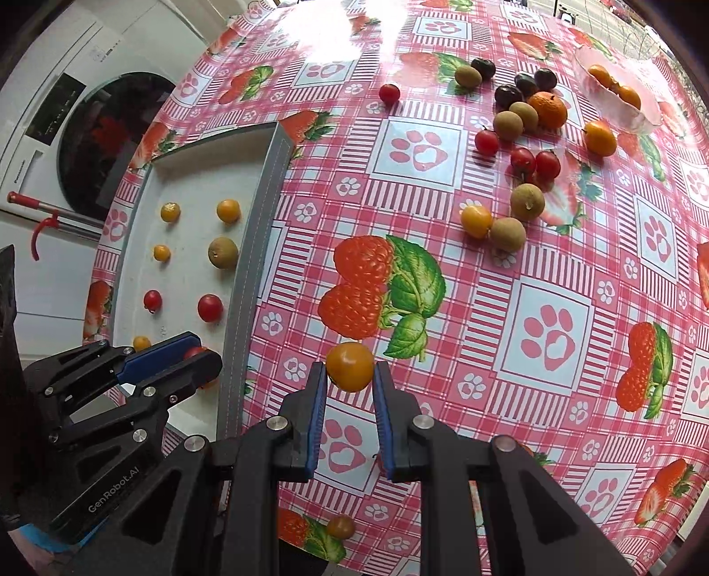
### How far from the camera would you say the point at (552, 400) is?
14.5 cm

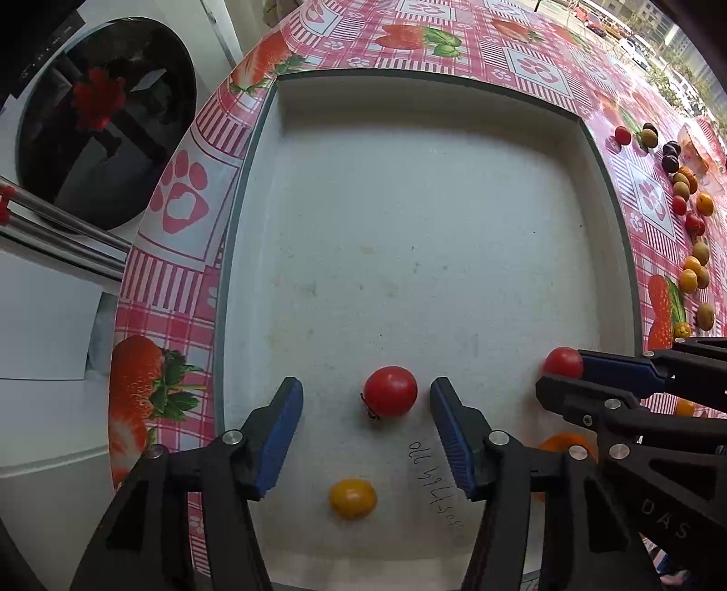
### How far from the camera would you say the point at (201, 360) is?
13.3 cm

